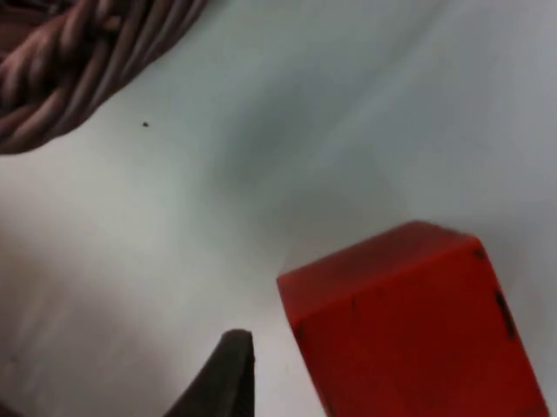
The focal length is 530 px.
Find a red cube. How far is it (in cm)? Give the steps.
Pixel: (409, 330)
Endpoints: (313, 383), (507, 308)
Apparent size = √((507 − 313)² + (383 − 308)²) = 208 px
Actual size ≈ 5.0 cm
Depth = focal length × actual size / apparent size = 530 × 5.0 / 208 = 12.7 cm
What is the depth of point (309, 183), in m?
0.173
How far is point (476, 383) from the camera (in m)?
0.130
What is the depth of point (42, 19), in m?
0.149
